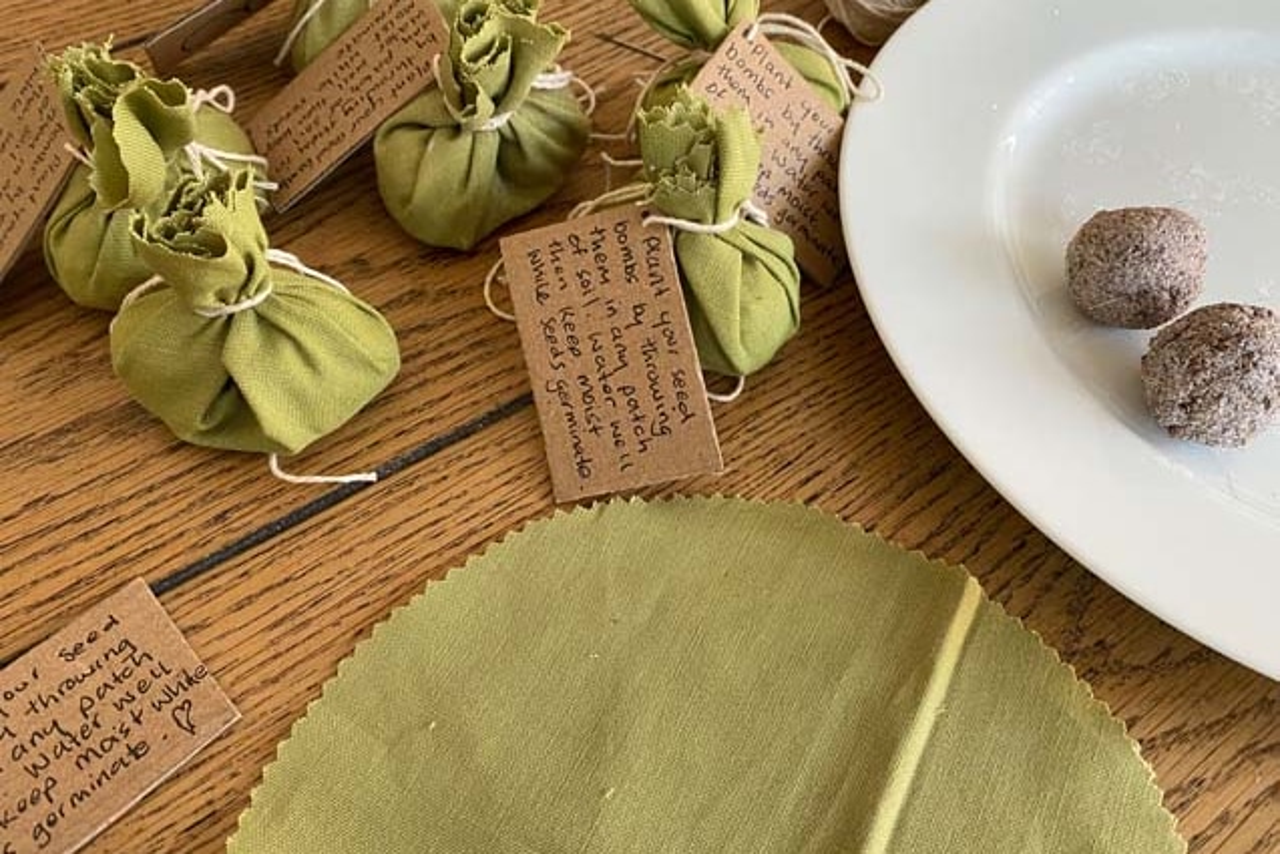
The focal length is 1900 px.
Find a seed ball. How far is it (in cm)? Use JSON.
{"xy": [1136, 266], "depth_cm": 47.5}
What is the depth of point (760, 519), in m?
0.468
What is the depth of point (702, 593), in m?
0.455
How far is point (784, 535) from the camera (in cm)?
46.5
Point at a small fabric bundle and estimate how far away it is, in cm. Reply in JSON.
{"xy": [242, 330], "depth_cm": 45.2}
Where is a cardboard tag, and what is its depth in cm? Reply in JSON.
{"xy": [609, 354], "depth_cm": 47.8}
